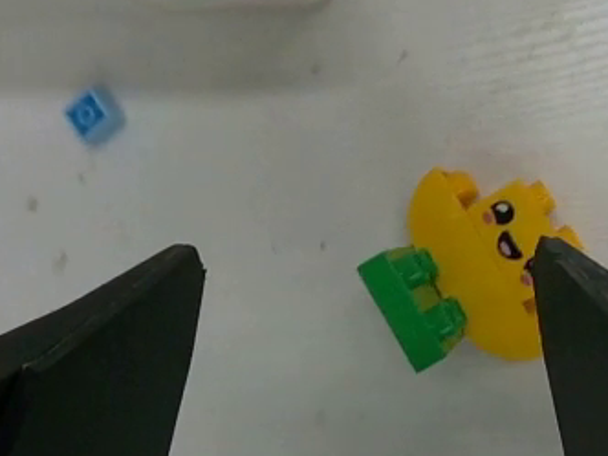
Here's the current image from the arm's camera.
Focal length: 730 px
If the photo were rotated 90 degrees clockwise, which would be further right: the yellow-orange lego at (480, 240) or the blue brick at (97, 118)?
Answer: the blue brick
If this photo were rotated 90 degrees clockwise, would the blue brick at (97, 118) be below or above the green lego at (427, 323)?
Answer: above
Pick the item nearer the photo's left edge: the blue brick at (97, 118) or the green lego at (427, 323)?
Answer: the blue brick
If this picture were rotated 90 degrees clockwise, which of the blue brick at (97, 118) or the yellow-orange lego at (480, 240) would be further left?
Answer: the yellow-orange lego
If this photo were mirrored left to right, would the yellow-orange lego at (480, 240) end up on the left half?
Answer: yes
